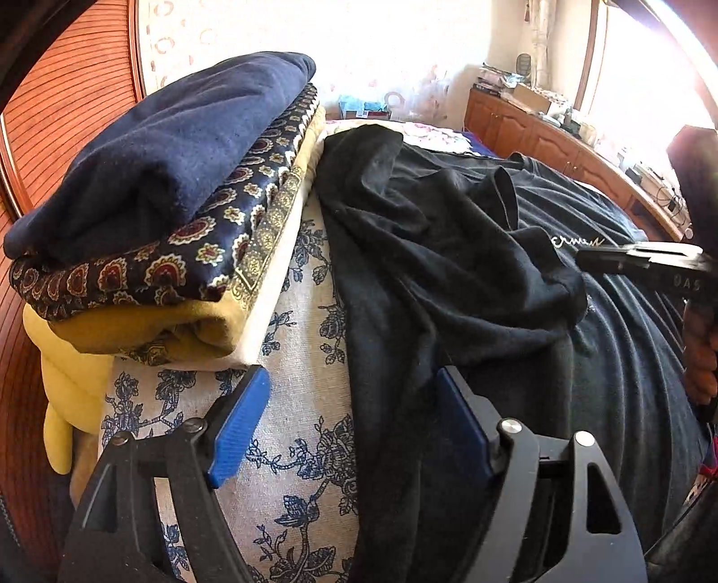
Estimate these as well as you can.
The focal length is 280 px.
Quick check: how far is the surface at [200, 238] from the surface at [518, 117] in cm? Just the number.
187.2

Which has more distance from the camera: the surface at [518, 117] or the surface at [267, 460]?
surface at [518, 117]

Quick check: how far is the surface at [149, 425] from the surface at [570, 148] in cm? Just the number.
166.8

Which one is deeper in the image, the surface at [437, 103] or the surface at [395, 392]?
surface at [437, 103]

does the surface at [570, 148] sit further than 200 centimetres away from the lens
No.

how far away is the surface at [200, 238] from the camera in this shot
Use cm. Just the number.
6.8

